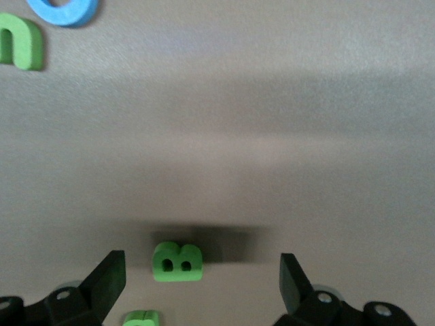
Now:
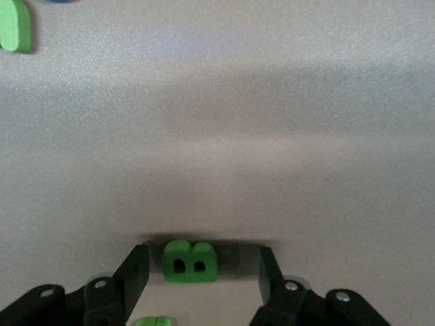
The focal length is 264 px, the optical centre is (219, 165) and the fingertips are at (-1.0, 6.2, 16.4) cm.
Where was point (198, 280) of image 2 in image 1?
[185, 278]
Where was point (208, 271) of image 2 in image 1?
[193, 270]
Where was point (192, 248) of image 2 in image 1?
[179, 249]
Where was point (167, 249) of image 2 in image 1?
[156, 250]
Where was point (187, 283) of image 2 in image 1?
[175, 280]
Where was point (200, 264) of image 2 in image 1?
[187, 264]
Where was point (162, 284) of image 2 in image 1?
[151, 281]
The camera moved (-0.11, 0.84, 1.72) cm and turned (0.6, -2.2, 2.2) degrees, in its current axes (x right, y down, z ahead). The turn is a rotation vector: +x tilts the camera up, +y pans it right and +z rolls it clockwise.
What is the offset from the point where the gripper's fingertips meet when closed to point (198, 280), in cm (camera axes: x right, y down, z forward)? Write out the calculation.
Same point in image 1: (185, 278)
Lens distortion: small
Corrected for the turn = (185, 278) rotated by (-0.6, 2.2, -2.2) degrees = (200, 282)
Parallax in x = 200 - 198 = 2 px, too small to triangulate
Depth by eye ~ 14.8 cm
Right of the camera = (x - centre x) * depth / focal length = (198 - 219) * 14.8 / 264 = -1.2 cm
Down from the camera = (y - centre y) * depth / focal length = (280 - 165) * 14.8 / 264 = 6.4 cm
Offset = (right, down, depth) - fingertips = (-1.2, 6.4, 14.8) - (-1.0, 6.2, 16.4) = (-0.2, 0.2, -1.6) cm
Is that point where the fingertips would close? yes
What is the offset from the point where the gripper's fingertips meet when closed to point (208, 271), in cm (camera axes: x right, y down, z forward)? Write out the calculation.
Same point in image 1: (193, 270)
Lens distortion: small
Corrected for the turn = (193, 270) rotated by (-0.6, 2.2, -2.2) degrees = (207, 274)
Parallax in y = 274 - 271 = 3 px, too small to triangulate
Depth by eye ~ 14.6 cm
Right of the camera = (x - centre x) * depth / focal length = (208 - 219) * 14.6 / 264 = -0.6 cm
Down from the camera = (y - centre y) * depth / focal length = (271 - 165) * 14.6 / 264 = 5.9 cm
Offset = (right, down, depth) - fingertips = (-0.6, 5.9, 14.6) - (-1.0, 6.2, 16.4) = (0.4, -0.3, -1.8) cm
Is that point where the fingertips would close? yes
